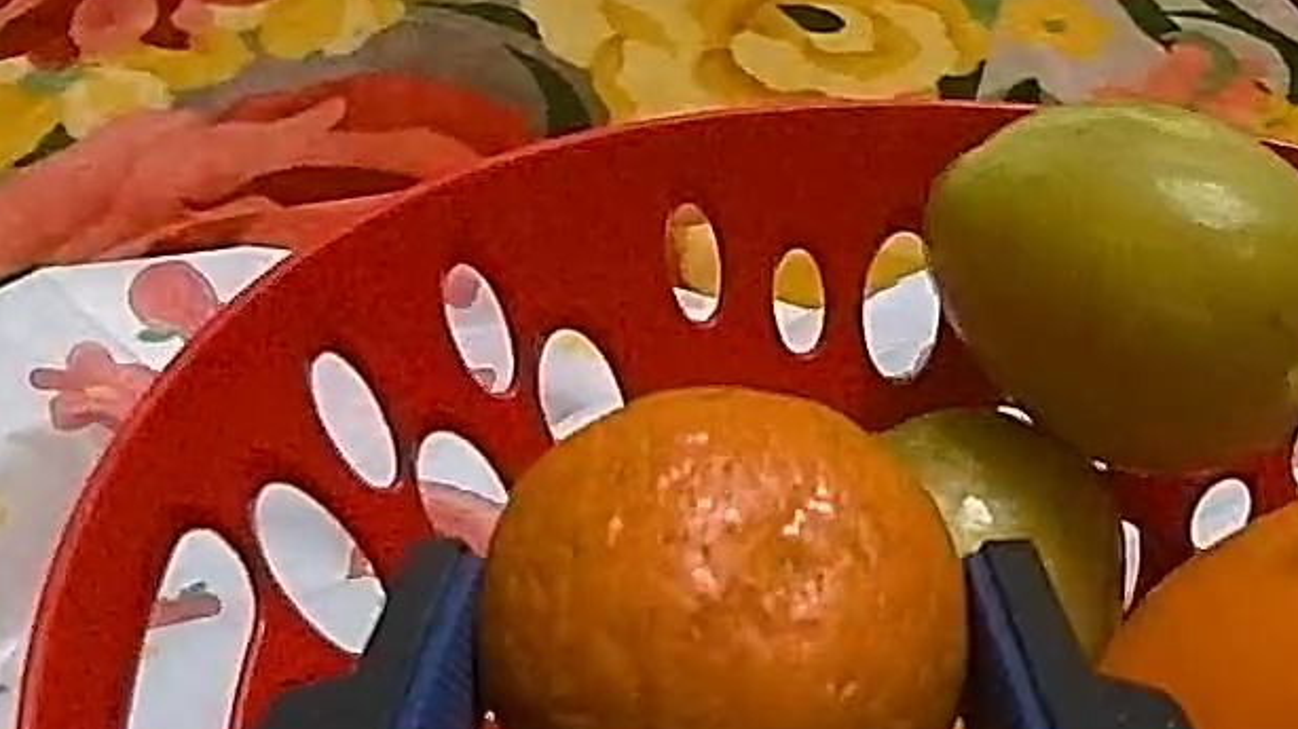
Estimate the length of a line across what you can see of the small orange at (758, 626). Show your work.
Real span ~ 4.1 cm
Endpoints: (487, 577), (963, 663)
Span in pixels = sqrt((963 - 487)**2 + (663 - 577)**2) = 484 px
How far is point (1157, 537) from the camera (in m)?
0.230
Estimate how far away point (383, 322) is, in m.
0.172
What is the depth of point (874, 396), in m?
0.226
